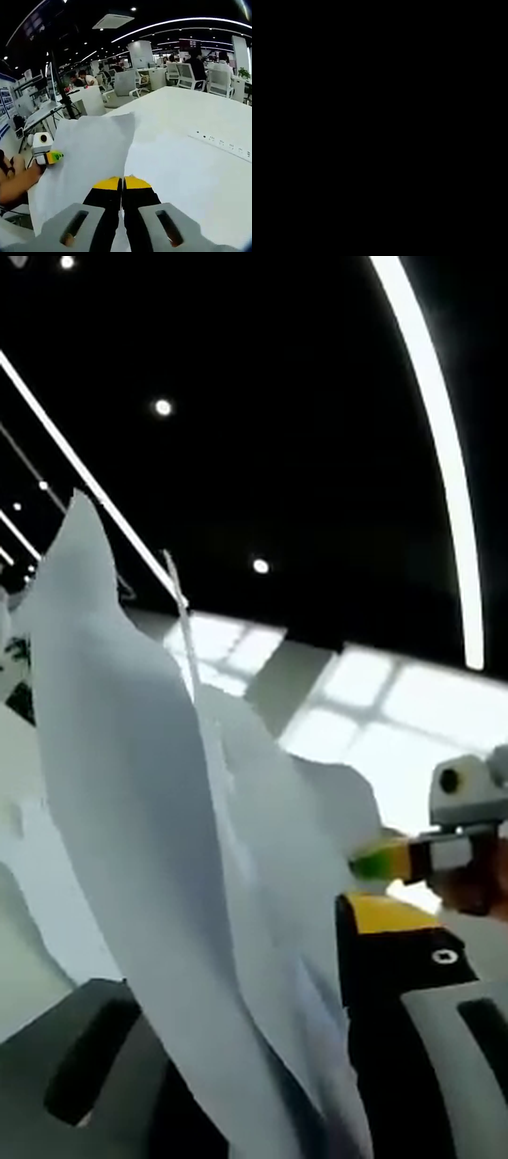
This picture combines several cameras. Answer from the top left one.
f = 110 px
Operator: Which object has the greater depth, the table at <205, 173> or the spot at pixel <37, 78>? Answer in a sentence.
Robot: Comparing how far the table at <205, 173> and the spot at pixel <37, 78> are from the camera, the farther is the spot at pixel <37, 78>.
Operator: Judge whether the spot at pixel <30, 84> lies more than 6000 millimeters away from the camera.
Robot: Nope.
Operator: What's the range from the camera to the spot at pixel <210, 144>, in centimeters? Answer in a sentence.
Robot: The spot at pixel <210, 144> appears at a camera distance of 28.0 centimeters.
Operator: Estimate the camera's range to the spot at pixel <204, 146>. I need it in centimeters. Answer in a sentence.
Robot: The range from the camera to the spot at pixel <204, 146> is 28.3 centimeters.
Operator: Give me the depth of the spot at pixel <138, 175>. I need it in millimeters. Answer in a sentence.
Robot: From the lens, the spot at pixel <138, 175> is about 259 millimeters away.
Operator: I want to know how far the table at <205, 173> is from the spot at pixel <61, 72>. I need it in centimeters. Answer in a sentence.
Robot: A string stretched from the table at <205, 173> to the spot at pixel <61, 72> would measure 641.0 centimeters.
